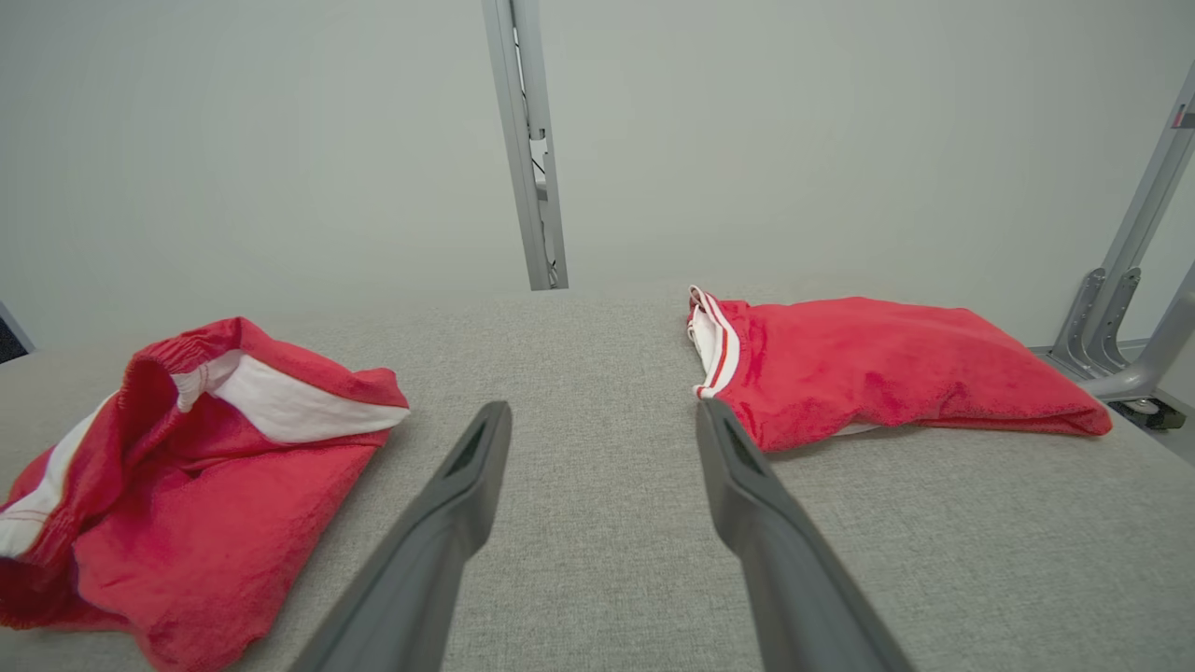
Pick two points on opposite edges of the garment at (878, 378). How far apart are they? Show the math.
True span ≈ 22.0 cm
Edge pixels: (704, 367), (1085, 392)
Span in the image = √((1085 − 704)² + (392 − 367)²) = 382 px
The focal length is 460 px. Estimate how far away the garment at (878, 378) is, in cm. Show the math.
Distance = focal length × true span / span in the image = 460 × 22.0 / 382 = 26.5 cm
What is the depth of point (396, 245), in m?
0.769
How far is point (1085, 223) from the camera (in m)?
0.764
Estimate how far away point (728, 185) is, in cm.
74.0
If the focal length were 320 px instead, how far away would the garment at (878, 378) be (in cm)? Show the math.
Distance = focal length × true span / span in the image = 320 × 22.0 / 382 = 18.4 cm
